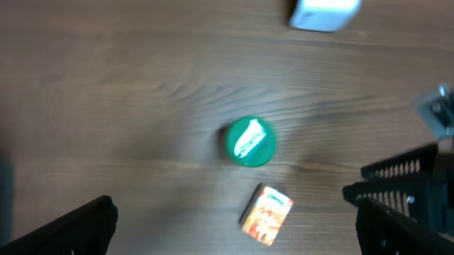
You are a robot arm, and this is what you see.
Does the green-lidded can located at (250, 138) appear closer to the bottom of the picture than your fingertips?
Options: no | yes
no
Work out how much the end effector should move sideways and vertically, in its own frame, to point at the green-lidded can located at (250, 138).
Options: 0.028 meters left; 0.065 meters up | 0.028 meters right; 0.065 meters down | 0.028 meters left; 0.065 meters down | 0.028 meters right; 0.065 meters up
0.028 meters right; 0.065 meters down
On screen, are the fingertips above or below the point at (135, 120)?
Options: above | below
below
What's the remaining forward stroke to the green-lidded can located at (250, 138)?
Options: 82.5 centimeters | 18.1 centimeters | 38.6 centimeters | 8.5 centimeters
18.1 centimeters
